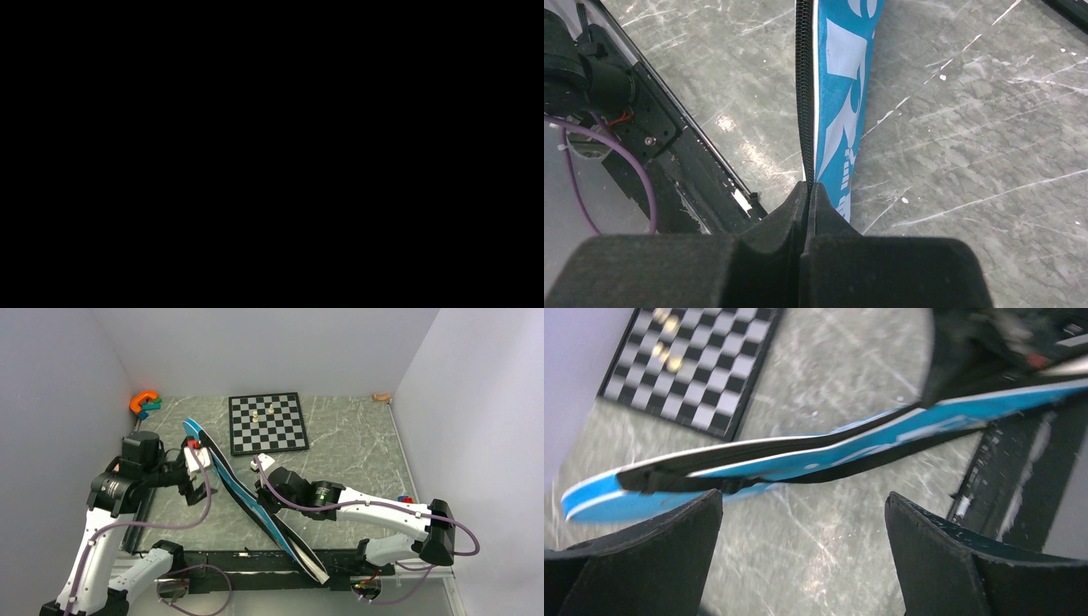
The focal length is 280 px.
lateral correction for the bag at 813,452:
right: 4 millimetres
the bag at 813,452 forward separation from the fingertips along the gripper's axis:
99 millimetres
